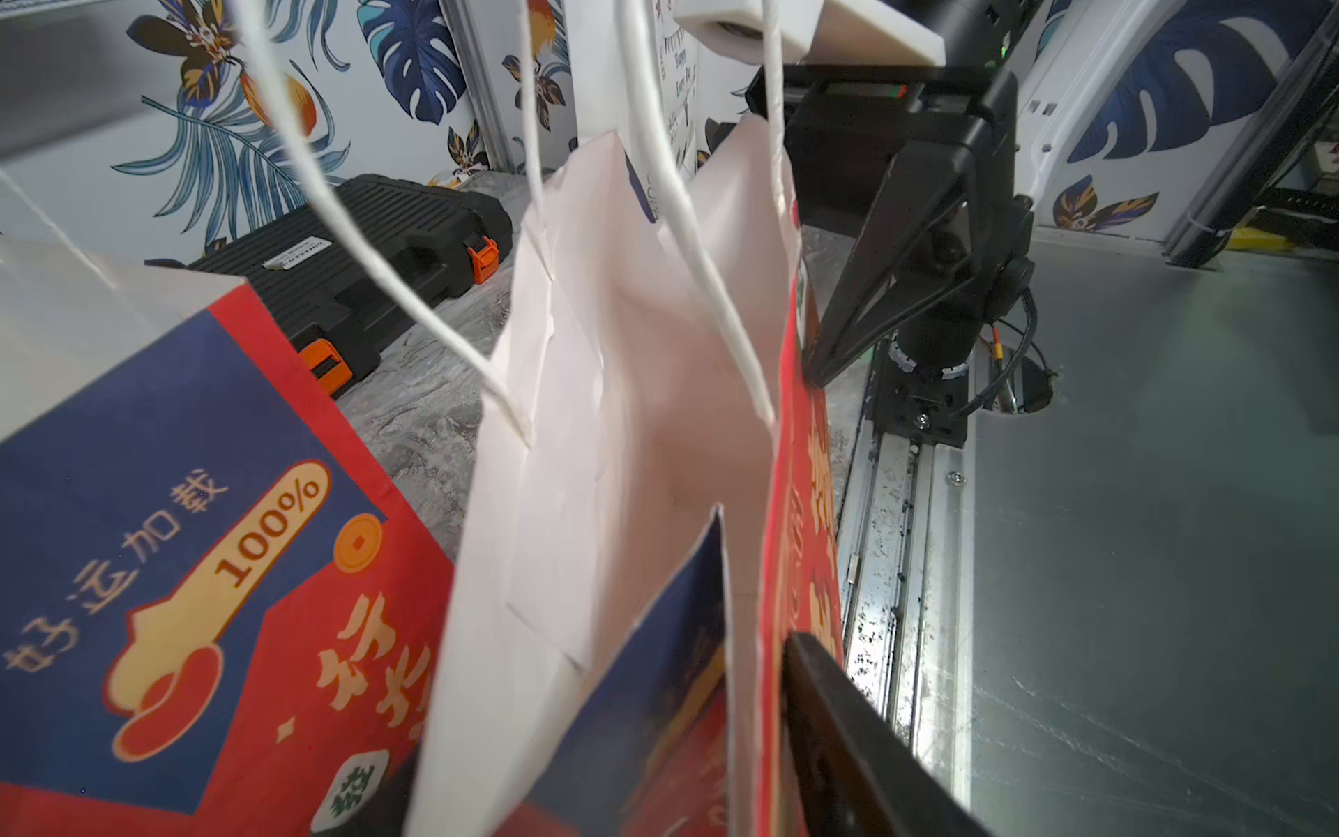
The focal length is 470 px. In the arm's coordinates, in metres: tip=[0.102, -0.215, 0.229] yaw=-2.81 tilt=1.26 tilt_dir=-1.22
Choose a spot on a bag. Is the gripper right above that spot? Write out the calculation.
Bag: at (532, 623)
Where the gripper would land: (689, 809)
Gap right in the image ≈ -0.023 m
Gap up in the image ≈ 0.001 m
Image right, in the arm's axes = (cos(yaw), sin(yaw)) = (cos(-2.81), sin(-2.81)) = (-0.946, -0.326)
Image up, in the arm's axes = (-sin(yaw), cos(yaw)) = (0.326, -0.946)
Move = gap right · image right + gap up · image up = -0.023 · (-0.946, -0.326) + 0.001 · (0.326, -0.946) = (0.022, 0.007) m
Target = tip + move = (0.102, -0.215) + (0.022, 0.007) = (0.124, -0.208) m
Distance to move = √(0.022² + 0.007²) = 0.023 m
Lined up (within 0.02 m)? 0.023 ≥ 0.02, so no
